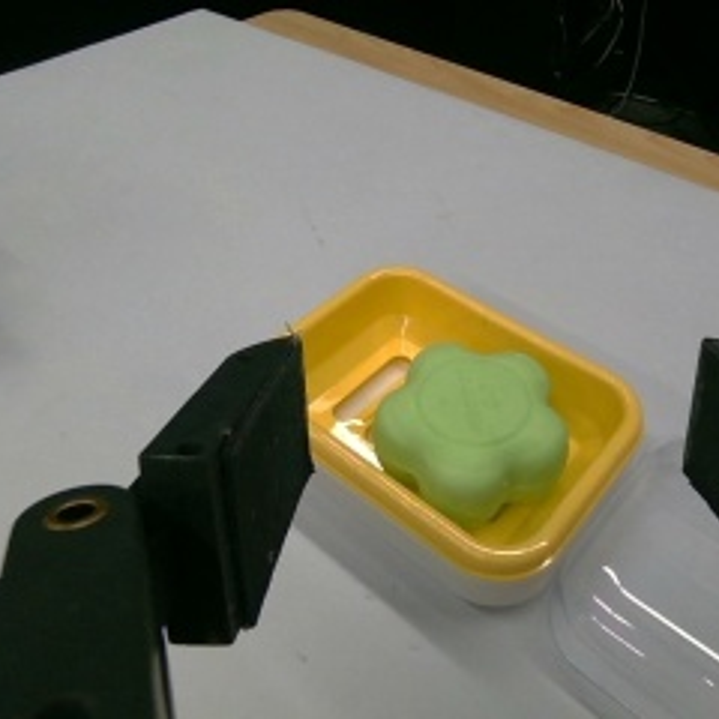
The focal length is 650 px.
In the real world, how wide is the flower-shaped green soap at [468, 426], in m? Approximately 0.059 m.
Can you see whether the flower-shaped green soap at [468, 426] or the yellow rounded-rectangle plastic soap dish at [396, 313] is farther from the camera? The yellow rounded-rectangle plastic soap dish, it's more distant.
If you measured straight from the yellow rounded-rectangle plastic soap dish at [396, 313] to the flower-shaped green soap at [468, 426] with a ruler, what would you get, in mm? About 91 mm apart.
